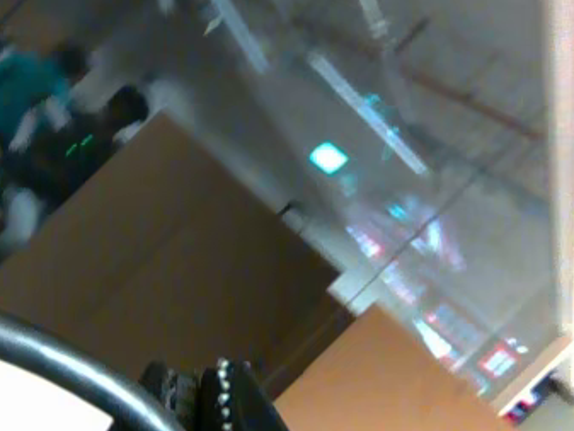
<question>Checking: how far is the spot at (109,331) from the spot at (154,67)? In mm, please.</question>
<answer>The distance of the spot at (109,331) from the spot at (154,67) is about 1257 millimetres.</answer>
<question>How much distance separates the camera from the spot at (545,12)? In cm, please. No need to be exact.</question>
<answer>Looking through the camera, the spot at (545,12) is about 118 centimetres away.</answer>
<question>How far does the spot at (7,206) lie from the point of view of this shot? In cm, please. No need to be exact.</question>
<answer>From the viewpoint of this photo, the spot at (7,206) is 197 centimetres away.</answer>
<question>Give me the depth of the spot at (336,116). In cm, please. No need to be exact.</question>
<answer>Measured from the camera, the spot at (336,116) is 242 centimetres away.</answer>
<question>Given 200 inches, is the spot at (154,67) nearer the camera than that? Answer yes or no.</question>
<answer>yes</answer>
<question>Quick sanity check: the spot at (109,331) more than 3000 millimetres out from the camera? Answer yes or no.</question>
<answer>no</answer>
